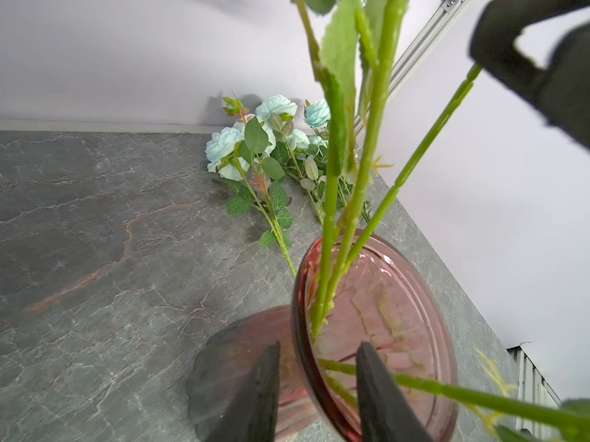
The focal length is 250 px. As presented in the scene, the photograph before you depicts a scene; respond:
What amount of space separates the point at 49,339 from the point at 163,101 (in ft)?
1.097

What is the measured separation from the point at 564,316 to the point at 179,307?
766 mm

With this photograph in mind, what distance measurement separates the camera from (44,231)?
252 millimetres

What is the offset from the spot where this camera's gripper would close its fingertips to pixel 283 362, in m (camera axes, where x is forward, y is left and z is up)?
(0.021, 0.011, -0.012)

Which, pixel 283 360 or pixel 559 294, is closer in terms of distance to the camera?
pixel 283 360

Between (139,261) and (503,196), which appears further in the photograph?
(503,196)

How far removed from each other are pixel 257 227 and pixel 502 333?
675mm

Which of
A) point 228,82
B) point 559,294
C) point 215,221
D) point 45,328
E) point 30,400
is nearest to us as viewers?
point 30,400

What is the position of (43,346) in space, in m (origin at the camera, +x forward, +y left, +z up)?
(0.212, 0.201, -0.094)

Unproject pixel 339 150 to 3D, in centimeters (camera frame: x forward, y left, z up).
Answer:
(7.1, -1.3, 1.9)

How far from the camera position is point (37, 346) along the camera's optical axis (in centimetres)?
21.1

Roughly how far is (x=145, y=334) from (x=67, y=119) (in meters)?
0.296

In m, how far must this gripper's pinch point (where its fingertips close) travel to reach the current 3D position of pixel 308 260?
0.038

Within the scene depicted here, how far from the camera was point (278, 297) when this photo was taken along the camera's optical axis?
34.1cm

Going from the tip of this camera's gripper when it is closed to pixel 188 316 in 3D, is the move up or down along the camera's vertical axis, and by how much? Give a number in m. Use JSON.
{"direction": "down", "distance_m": 0.046}

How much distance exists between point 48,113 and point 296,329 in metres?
0.421

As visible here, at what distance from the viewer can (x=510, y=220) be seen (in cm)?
53.1

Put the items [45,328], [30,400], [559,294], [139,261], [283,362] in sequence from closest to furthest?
[283,362] < [30,400] < [45,328] < [139,261] < [559,294]

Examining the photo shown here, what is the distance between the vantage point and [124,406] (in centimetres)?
21.6

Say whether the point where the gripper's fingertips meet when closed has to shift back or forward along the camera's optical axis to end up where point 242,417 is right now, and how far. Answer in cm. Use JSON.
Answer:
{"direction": "back", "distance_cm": 2.9}

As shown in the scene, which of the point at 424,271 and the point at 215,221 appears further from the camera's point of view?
the point at 424,271

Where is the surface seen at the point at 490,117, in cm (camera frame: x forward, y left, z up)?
(51.4, -43.0, 21.3)

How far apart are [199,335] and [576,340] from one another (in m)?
0.773

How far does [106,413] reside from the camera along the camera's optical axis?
20.9 cm

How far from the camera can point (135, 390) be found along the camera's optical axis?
224 millimetres

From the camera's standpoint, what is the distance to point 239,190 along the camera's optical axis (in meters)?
0.354

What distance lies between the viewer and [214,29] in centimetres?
37.8
